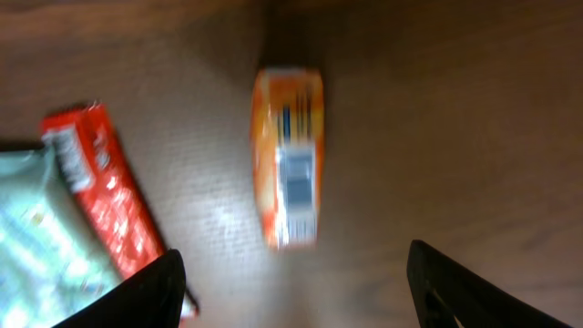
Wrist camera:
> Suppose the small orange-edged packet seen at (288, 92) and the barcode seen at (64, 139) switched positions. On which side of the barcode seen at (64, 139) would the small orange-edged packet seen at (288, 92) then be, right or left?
left
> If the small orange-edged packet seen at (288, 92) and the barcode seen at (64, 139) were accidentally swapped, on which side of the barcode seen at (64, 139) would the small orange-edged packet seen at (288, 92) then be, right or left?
left
